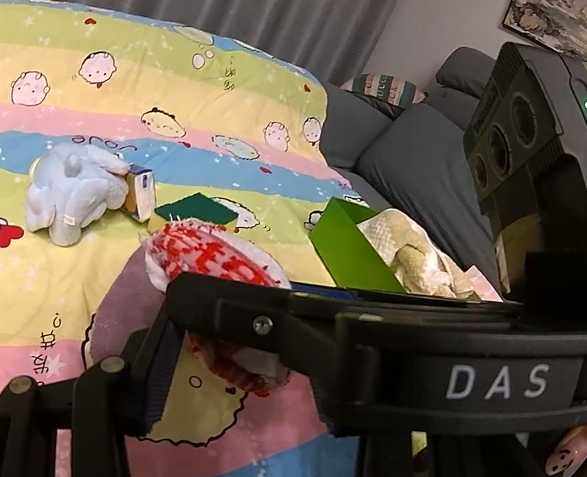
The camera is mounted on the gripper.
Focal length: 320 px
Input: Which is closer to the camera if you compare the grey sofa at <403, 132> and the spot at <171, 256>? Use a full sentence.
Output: Of the grey sofa at <403, 132> and the spot at <171, 256>, the one in front from the camera's view is the spot at <171, 256>.
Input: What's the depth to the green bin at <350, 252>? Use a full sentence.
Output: The image puts the green bin at <350, 252> at a depth of 15.3 inches.
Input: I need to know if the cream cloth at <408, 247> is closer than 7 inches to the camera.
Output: no
